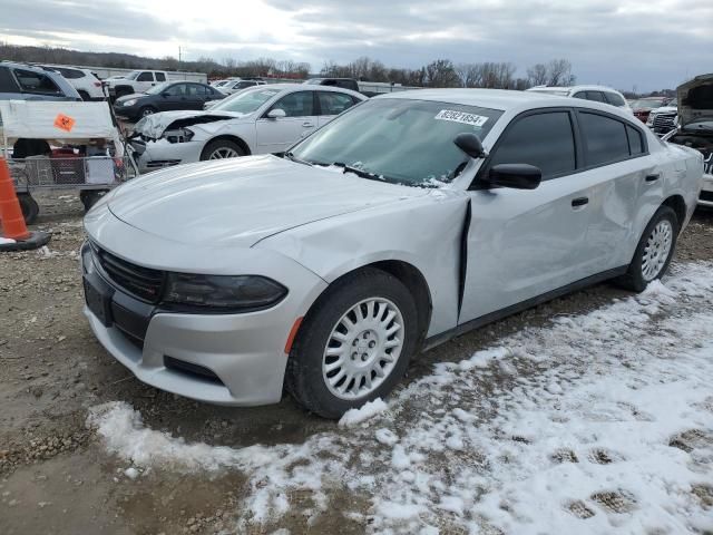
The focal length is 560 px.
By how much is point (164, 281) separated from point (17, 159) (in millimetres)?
4924

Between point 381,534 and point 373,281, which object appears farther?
point 373,281

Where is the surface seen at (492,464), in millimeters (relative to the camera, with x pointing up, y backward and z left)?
(-886, -2523, -615)

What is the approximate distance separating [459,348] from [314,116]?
6.32 meters

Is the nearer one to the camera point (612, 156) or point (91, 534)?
point (91, 534)

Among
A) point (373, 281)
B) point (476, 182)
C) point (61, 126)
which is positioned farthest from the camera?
point (61, 126)

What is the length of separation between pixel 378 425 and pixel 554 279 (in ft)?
5.57

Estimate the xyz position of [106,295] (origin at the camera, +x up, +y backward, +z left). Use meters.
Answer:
(-0.13, -2.61, 1.17)

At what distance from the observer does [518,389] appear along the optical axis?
317 centimetres

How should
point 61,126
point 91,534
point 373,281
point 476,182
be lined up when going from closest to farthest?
point 91,534
point 373,281
point 476,182
point 61,126

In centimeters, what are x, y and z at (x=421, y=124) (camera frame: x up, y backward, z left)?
(90, -353, -41)

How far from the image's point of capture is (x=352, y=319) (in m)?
2.68

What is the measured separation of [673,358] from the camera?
11.9 feet

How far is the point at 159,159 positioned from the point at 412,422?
252 inches

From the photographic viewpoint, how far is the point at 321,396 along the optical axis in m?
2.63

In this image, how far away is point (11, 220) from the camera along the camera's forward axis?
210 inches

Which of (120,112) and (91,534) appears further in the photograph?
(120,112)

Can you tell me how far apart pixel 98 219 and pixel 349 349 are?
1485 mm

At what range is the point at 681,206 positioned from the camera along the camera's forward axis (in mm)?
4852

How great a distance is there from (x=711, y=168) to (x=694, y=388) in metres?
5.28

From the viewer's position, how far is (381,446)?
8.57ft

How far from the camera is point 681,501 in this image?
2.34 meters

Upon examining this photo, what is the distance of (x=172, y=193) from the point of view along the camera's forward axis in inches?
118
